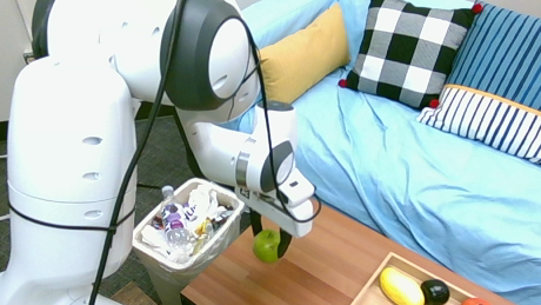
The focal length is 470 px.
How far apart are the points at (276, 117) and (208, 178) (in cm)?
16.2
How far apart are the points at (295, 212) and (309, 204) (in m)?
0.037
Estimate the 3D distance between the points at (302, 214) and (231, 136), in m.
0.213
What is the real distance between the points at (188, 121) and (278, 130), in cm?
17.9
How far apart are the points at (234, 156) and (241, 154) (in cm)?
1.3
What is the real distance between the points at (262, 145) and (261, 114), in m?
0.071
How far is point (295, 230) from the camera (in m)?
0.925
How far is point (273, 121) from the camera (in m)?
0.809
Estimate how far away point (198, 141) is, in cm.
75.8
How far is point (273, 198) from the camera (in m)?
0.935
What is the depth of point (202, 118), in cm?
64.7
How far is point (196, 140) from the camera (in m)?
0.754
